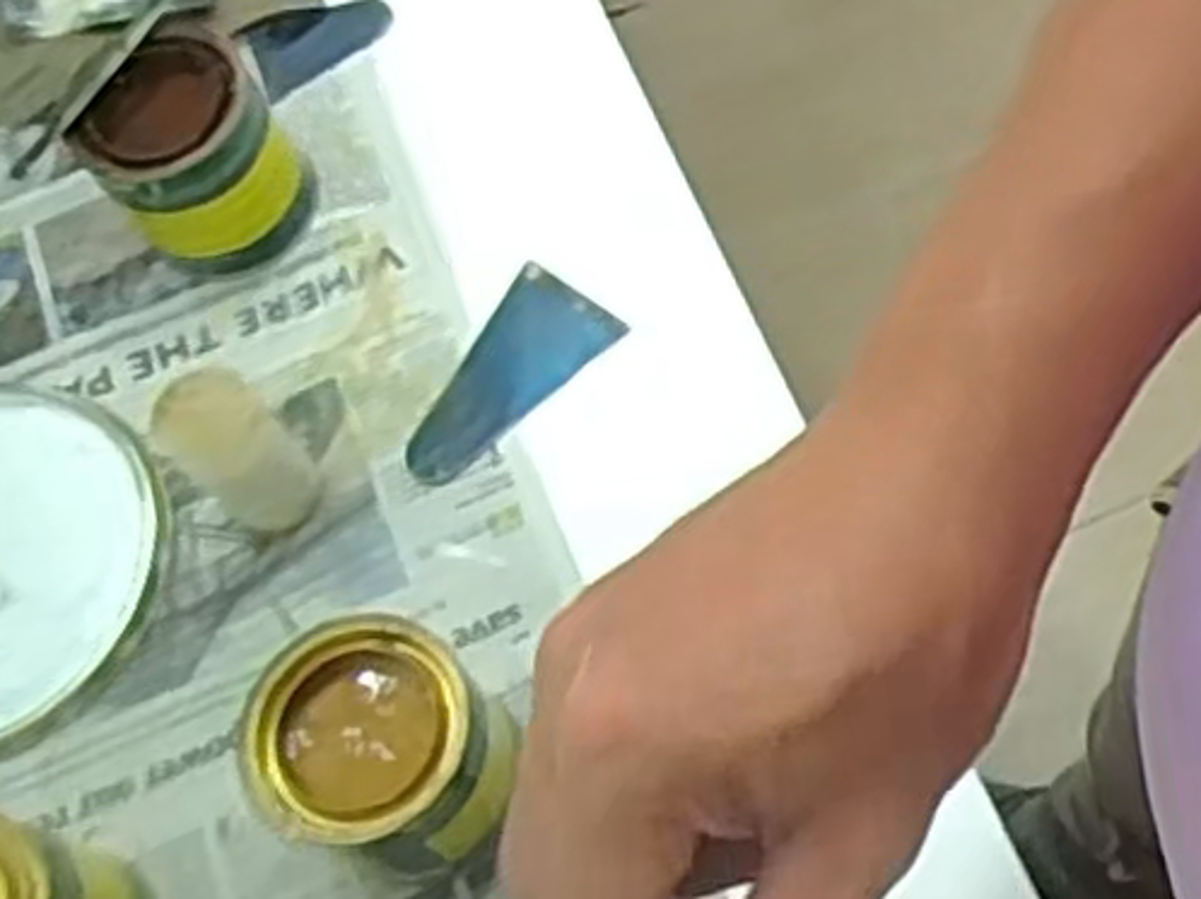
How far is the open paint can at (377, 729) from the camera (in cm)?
51.8
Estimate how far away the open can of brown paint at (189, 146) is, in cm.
61.9
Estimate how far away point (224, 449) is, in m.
0.559
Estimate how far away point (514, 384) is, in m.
0.618
